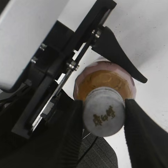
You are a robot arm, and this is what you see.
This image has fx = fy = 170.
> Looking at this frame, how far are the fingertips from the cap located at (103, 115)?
1.5 cm
